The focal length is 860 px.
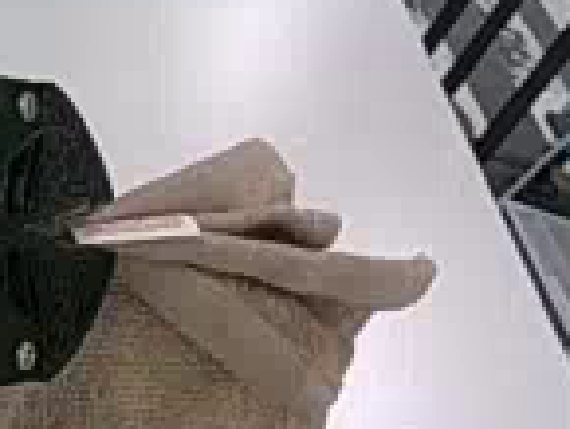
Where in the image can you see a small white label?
(143, 230)

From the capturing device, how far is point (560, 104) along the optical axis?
10.568ft

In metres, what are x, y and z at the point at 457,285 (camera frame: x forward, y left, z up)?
(0.500, -0.104, -0.042)

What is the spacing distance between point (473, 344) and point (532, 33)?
12.211ft

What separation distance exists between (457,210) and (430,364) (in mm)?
156

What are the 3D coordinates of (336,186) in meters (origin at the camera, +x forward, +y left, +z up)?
(0.514, -0.032, 0.016)

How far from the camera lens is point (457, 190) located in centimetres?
58.5

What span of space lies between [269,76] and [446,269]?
0.178 meters

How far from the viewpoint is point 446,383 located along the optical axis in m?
0.428

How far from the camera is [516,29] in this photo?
12.650 feet

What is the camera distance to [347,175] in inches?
20.92

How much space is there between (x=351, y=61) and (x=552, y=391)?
0.998 feet

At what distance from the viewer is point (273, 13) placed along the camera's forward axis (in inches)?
25.57

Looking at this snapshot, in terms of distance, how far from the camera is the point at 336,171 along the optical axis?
527 millimetres

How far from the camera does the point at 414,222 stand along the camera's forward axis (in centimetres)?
52.7
